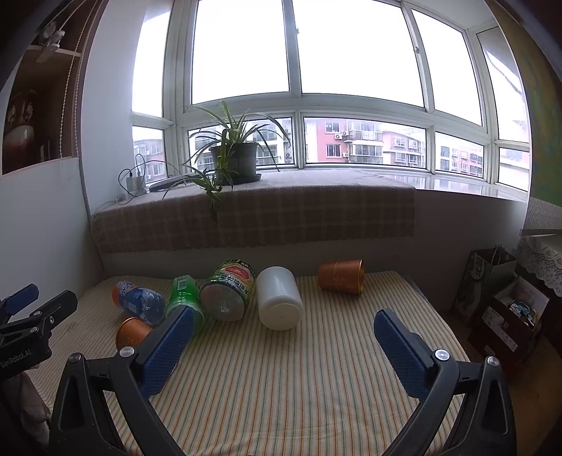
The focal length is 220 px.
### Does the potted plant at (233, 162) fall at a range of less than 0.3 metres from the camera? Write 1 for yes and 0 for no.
0

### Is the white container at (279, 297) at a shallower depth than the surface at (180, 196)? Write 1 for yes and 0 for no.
1

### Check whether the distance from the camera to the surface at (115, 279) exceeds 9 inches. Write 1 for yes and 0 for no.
1

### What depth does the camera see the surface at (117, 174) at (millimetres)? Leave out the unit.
602

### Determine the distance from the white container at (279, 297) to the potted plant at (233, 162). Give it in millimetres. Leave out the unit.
420

